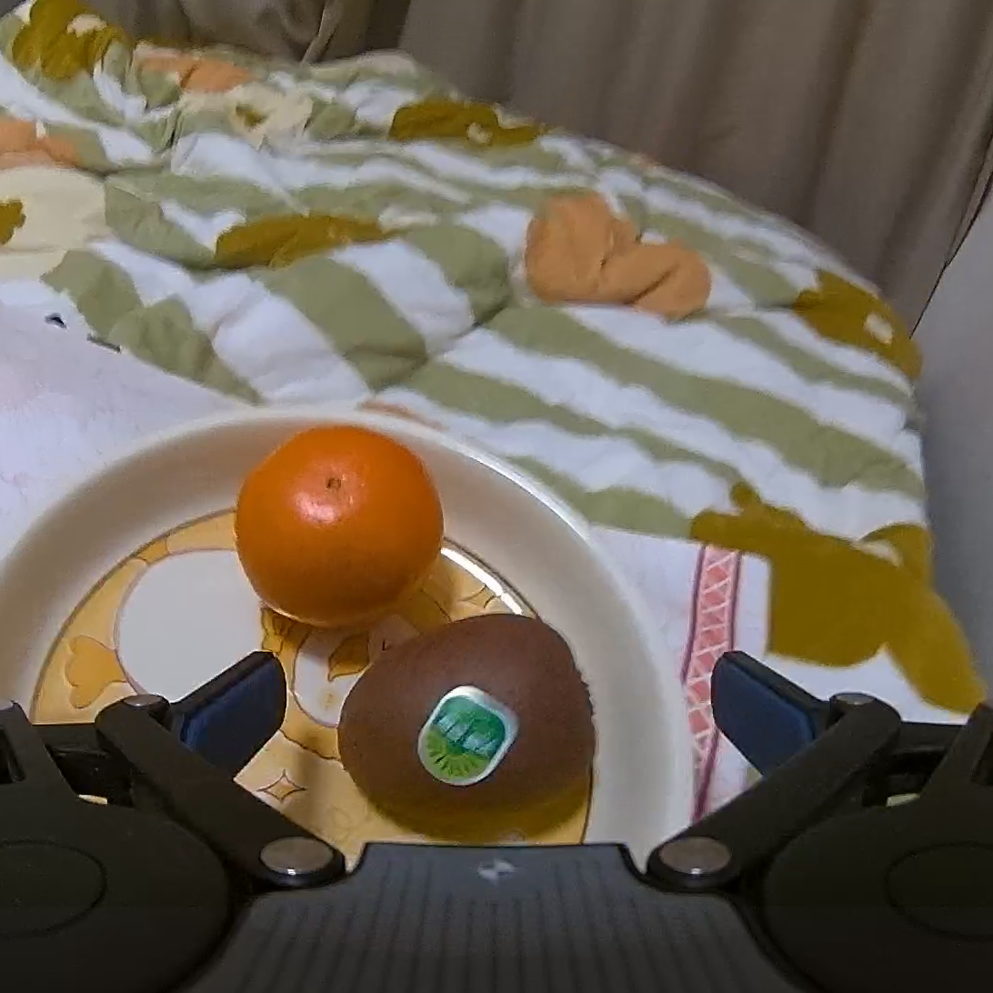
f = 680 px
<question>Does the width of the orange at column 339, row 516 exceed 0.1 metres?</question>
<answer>no</answer>
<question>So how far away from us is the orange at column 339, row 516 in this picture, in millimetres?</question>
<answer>174 millimetres</answer>
